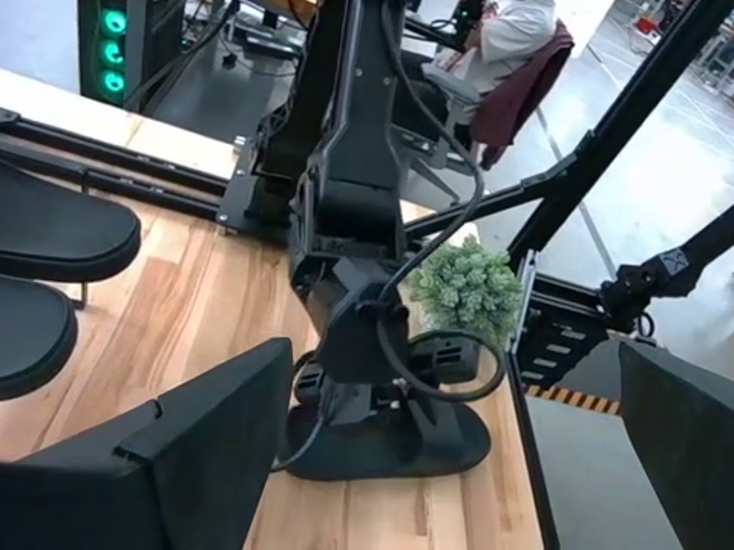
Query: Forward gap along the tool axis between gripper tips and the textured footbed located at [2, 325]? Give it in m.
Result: The textured footbed located at [2, 325]: 0.167 m.
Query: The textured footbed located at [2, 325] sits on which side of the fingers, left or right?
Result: Left, that's it.
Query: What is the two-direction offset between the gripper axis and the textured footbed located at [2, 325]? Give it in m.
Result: The gripper should go 0.258 m to the left and 0.070 m down.
